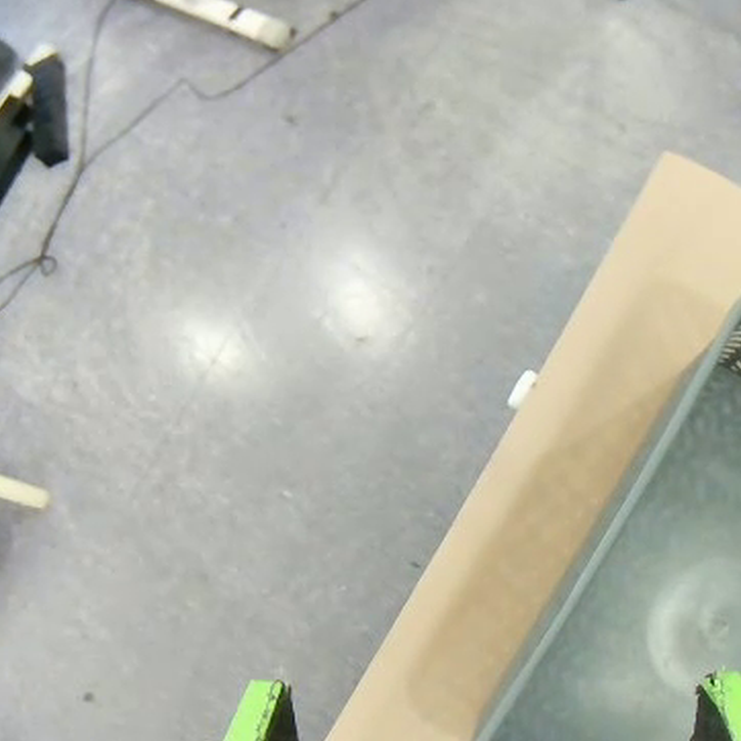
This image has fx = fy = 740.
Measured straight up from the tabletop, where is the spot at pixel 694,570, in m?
0.000 m

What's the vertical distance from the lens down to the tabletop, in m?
0.449 m

